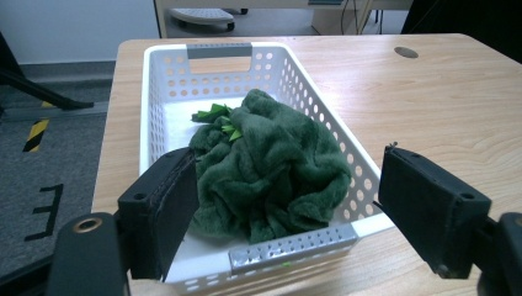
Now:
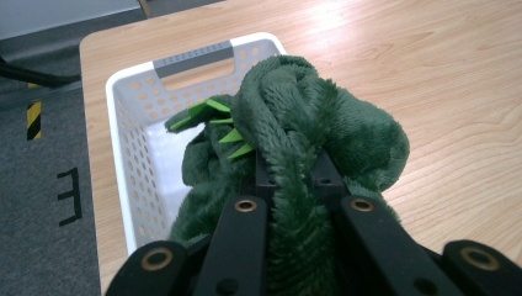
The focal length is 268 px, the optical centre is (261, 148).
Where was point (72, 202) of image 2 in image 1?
[46, 218]
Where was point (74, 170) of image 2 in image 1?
[60, 186]
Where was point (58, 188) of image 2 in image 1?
[37, 201]
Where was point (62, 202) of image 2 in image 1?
[35, 216]
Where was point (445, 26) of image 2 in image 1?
[424, 79]
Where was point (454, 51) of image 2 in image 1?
[432, 95]
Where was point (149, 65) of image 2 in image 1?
[183, 46]
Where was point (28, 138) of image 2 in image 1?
[24, 150]
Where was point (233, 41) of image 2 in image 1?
[253, 43]
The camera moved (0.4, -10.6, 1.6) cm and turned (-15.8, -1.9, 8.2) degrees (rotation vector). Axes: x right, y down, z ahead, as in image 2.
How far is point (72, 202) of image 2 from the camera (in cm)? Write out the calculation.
Same point in image 1: (46, 218)
Lens distortion: small
With the camera's turn undone = (46, 218) rotated by (15.8, 1.9, -8.2) degrees = (76, 169)
Disparity in y = 169 − 202 = -33 px
Pixels from centre = 169 − 148 = 21 px
Depth = (focal length × move down − pixels from centre × move ahead) ÷ disparity = (268 × (-10.6) − 21 × 1.6) ÷ (-33) = (-2840.8 − 33.6) ÷ (-33) = -2874.4 ÷ (-33) = 87.1 cm
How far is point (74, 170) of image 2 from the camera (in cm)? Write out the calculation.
Same point in image 1: (60, 186)
Lens distortion: small
With the camera's turn undone = (60, 186) rotated by (15.8, 1.9, -8.2) degrees = (78, 139)
Disparity in y = 139 − 170 = -31 px
Pixels from centre = 139 − 148 = -9 px
Depth = (focal length × move down − pixels from centre × move ahead) ÷ disparity = (268 × (-10.6) − (-9) × 1.6) ÷ (-31) = (-2840.8 − (-14.4)) ÷ (-31) = -2826.4 ÷ (-31) = 91.2 cm
